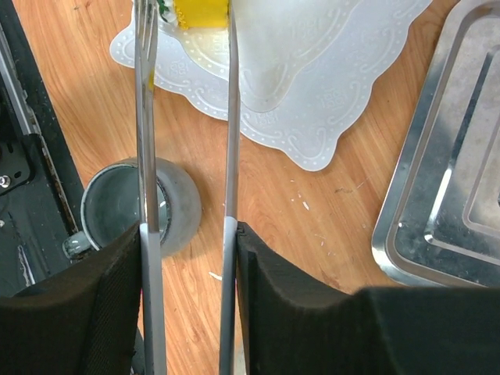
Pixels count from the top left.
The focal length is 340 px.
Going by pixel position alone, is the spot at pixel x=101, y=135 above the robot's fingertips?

yes

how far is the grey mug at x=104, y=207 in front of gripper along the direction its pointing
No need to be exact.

10 cm

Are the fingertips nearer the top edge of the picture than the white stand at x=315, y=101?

no

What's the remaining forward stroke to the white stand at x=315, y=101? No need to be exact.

18 cm

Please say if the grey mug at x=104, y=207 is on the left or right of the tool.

left

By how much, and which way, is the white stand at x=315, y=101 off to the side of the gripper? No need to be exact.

11 cm to the right

